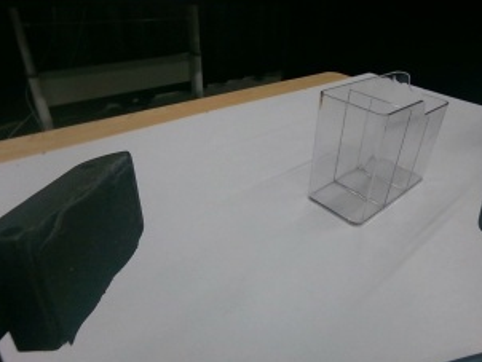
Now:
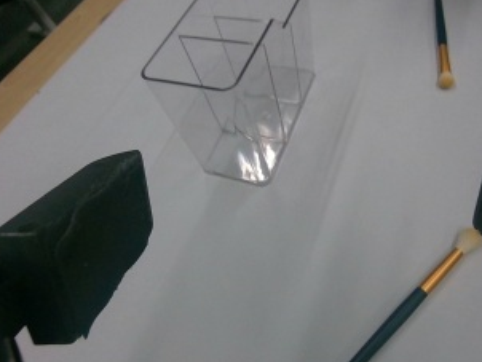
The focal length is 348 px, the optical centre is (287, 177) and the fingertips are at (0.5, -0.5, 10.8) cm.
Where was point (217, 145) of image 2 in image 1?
[326, 187]
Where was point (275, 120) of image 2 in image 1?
[381, 191]
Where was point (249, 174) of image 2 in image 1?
[345, 213]
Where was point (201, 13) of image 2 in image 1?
[367, 88]
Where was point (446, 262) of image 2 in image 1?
out of view
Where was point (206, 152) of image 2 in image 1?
[316, 187]
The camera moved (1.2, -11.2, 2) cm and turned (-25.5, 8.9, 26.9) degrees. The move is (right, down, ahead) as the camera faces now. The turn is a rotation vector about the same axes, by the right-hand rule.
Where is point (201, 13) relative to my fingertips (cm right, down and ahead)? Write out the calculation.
Same point in image 1: (367, 88)
Lens distortion: small
With the camera's turn undone = (367, 88) rotated by (25.5, -8.9, -26.9) degrees = (223, -127)
Shift in y = -127 − 13 = -140 px
Pixels from centre = -127 − 177 = -304 px
Depth = (focal length × move down − pixels from centre × move ahead) ÷ shift = (348 × (-11.2) − (-304) × 2) ÷ (-140) = (-3897.6 − (-608)) ÷ (-140) = -3289.6 ÷ (-140) = 23.5 cm
Right of the camera = (x − centre x) × depth ÷ focal length = (201 − 287) × 23.5 ÷ 348 = -5.8 cm
Down from the camera = (y − centre y) × depth ÷ focal length = (13 − 177) × 23.5 ÷ 348 = -11.1 cm
From the fingertips = (right, down, depth) − fingertips = (-5.8, -11.1, 23.5) − (0.5, -0.5, 10.8) = (-6.3, -10.6, 12.7) cm
Between the fingers? no
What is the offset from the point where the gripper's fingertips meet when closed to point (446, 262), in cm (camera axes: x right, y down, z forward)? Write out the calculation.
Same point in image 1: out of view, so can't triangulate
Estimated depth ≈ 21.3 cm
Right of the camera = (x − centre x) × depth ÷ focal length = (446 − 287) × 21.3 ÷ 348 = 9.7 cm
Down from the camera = (y − centre y) × depth ÷ focal length = (262 − 177) × 21.3 ÷ 348 = 5.2 cm
From the fingertips = (right, down, depth) − fingertips = (9.7, 5.2, 21.3) − (0.5, -0.5, 10.8) = (9.2, 5.7, 10.5) cm
Between the fingers? no
